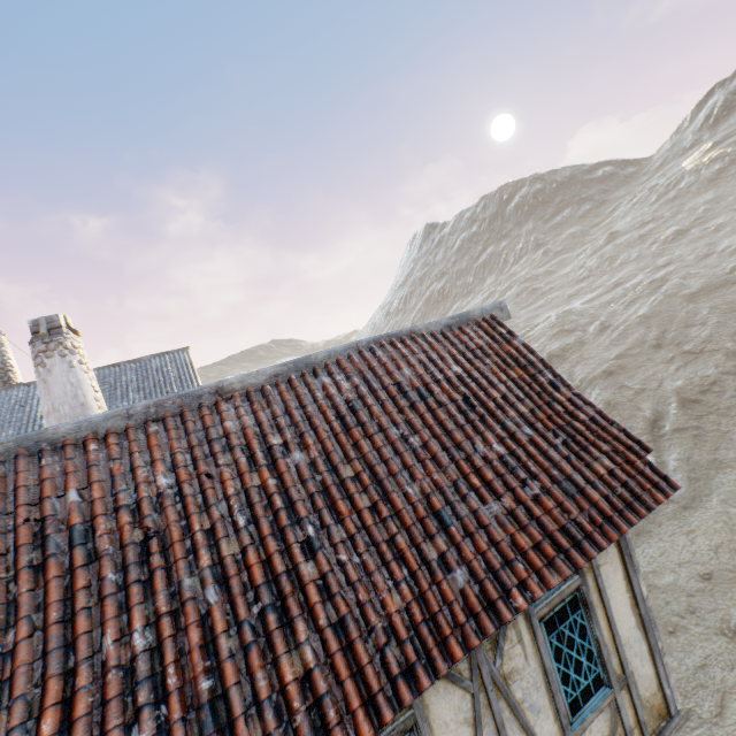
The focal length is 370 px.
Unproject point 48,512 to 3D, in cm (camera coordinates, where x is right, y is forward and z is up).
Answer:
(-315, 364, -143)

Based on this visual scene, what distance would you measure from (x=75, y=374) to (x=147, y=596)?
15.2ft

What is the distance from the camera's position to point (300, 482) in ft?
13.9

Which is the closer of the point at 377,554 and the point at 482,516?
the point at 377,554

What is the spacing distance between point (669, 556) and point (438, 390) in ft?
64.9

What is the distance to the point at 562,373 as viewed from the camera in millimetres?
33438

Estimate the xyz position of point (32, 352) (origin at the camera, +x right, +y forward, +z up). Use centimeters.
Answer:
(-565, 620, 26)

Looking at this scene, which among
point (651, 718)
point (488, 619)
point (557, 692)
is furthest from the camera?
point (651, 718)

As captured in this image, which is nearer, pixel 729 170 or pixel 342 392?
pixel 342 392

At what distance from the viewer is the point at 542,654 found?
4074 millimetres

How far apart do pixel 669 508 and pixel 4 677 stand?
25442 mm

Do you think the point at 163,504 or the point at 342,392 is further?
the point at 342,392

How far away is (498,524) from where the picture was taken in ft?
13.7

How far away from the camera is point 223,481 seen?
13.5ft

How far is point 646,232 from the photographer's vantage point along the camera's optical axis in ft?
170

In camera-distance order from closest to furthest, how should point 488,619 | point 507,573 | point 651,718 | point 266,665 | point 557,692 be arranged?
point 266,665 < point 488,619 < point 507,573 < point 557,692 < point 651,718

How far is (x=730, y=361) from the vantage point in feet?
79.3

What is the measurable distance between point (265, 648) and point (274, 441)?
6.76 feet

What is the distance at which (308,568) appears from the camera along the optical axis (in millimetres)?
3615

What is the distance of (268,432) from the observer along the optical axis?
15.1 ft

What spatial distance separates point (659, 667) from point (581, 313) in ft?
141

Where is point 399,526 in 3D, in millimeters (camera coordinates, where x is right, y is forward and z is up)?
(347, 4039, -1736)

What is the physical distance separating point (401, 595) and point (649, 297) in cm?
4283
